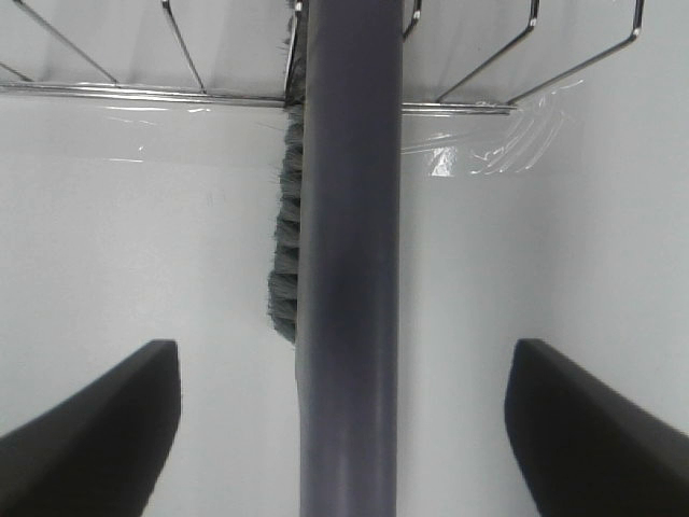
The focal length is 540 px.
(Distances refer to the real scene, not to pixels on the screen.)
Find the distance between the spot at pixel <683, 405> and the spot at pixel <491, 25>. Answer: 0.222 metres or so.
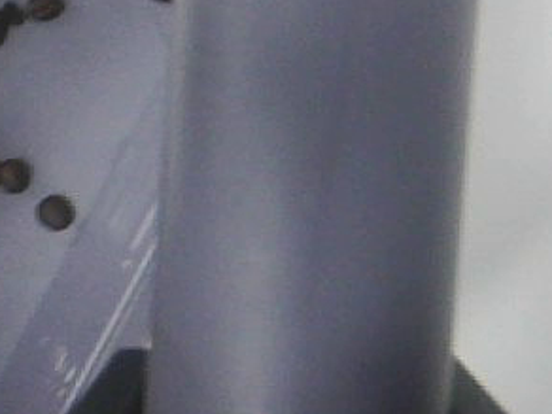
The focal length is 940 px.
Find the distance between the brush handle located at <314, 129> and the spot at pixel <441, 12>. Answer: 0.017 metres or so.
